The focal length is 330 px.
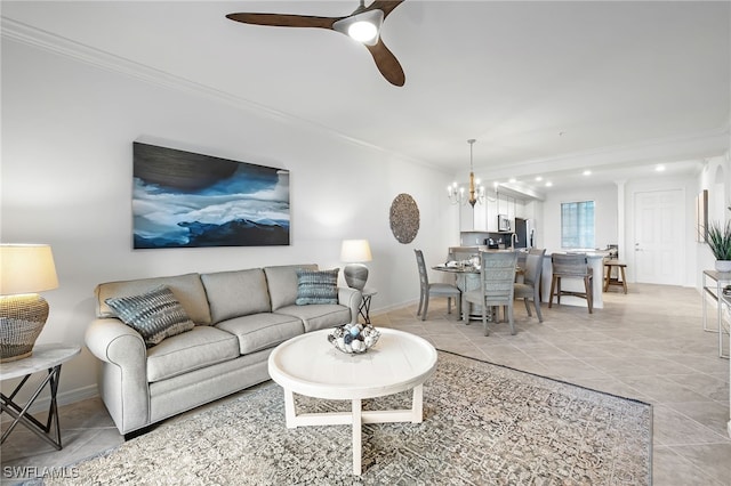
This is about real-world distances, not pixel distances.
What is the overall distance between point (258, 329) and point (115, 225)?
1439mm

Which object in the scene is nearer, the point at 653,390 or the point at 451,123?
the point at 653,390

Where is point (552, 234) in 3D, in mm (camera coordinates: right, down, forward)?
(5437, -249, 9750)

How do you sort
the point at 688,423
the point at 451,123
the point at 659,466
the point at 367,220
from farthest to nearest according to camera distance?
the point at 367,220 > the point at 451,123 > the point at 688,423 > the point at 659,466

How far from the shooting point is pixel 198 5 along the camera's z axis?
2.08m

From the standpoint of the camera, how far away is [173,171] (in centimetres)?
299

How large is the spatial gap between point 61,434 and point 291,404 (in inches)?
56.5

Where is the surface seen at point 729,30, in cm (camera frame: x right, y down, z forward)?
(254, -149, 234)

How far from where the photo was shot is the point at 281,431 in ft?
6.63

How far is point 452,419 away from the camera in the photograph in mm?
2127

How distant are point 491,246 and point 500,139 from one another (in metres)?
2.84

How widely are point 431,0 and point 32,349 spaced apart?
3.16 meters

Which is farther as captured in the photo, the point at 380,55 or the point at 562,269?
the point at 562,269

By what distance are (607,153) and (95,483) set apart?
6686 millimetres

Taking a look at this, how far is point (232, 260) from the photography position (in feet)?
11.4

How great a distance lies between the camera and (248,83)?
3.11 meters

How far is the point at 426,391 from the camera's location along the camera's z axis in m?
2.50

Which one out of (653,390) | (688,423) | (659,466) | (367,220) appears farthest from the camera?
(367,220)

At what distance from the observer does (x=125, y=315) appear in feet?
7.25

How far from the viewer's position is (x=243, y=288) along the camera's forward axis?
10.3 ft

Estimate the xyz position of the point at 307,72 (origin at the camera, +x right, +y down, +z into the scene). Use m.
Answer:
(-0.50, -1.48, 2.91)

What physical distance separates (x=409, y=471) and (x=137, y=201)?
2829mm

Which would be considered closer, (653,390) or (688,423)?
(688,423)
